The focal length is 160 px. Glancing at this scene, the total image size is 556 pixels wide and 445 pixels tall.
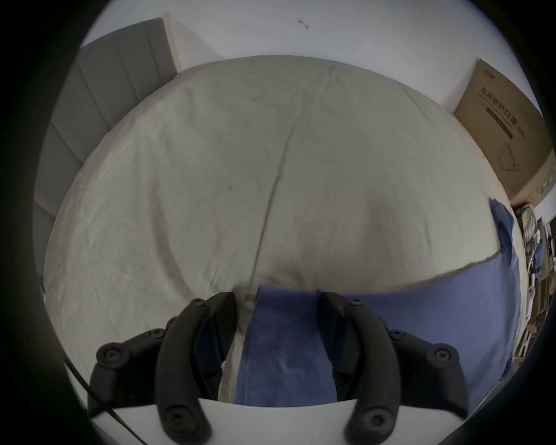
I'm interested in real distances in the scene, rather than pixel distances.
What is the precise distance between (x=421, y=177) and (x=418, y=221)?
0.078 metres

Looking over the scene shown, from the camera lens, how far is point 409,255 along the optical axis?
4.79 inches

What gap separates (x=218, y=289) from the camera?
0.115 m

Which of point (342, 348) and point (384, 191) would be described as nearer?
point (342, 348)

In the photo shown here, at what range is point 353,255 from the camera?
12.4 centimetres

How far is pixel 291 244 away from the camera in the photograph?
130 mm

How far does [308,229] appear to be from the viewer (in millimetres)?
135

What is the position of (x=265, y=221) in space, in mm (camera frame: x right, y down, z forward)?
(-10, -2, 136)

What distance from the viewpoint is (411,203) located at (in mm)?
145

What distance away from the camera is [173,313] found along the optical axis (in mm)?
105

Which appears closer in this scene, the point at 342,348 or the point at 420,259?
the point at 342,348

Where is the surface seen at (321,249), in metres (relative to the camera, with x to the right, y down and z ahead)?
(0.034, 0.021, 0.127)

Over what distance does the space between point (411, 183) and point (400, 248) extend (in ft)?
0.309

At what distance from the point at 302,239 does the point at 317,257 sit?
1.8cm

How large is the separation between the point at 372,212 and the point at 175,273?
0.187m

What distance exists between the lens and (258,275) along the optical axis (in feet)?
0.394

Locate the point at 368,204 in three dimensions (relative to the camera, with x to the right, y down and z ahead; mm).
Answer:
(88, -19, 144)

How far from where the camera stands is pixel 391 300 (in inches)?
4.43

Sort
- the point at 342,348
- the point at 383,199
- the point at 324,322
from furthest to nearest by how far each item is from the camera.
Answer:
the point at 383,199
the point at 324,322
the point at 342,348

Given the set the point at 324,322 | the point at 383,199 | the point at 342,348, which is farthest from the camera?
the point at 383,199

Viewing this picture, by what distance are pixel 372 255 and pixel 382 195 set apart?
68 mm

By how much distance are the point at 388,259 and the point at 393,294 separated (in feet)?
0.103

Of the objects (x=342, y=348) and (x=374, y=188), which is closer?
(x=342, y=348)
